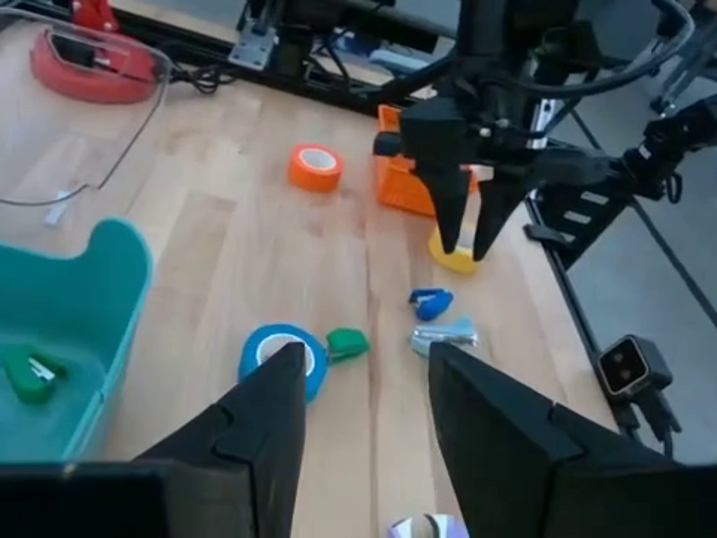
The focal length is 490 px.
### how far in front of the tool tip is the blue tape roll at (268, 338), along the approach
Around 21.9 cm forward.

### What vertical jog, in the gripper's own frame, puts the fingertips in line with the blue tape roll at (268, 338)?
Shift 11.0 cm down.

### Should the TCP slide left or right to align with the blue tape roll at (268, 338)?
I'm going with left.

